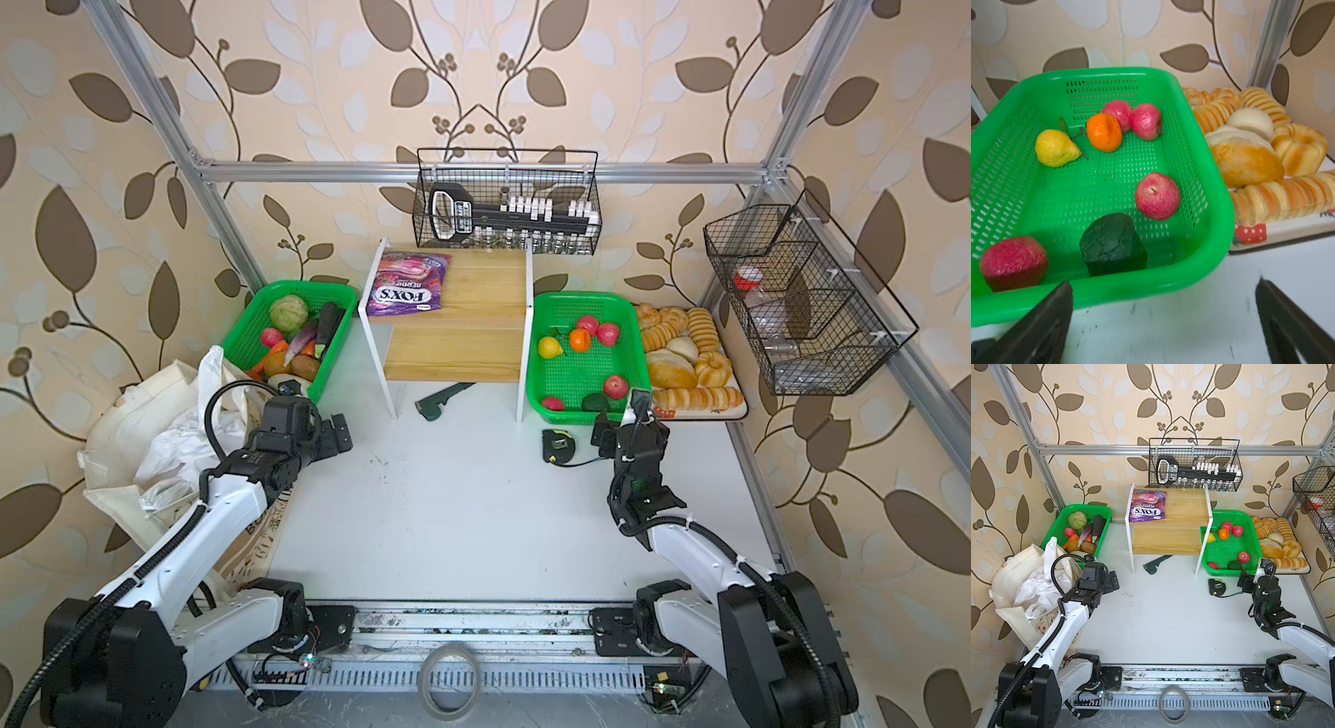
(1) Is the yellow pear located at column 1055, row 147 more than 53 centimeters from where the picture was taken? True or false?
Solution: false
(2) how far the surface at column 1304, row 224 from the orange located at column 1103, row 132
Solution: 31.2 centimeters
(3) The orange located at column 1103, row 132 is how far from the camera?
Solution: 33.0 centimeters
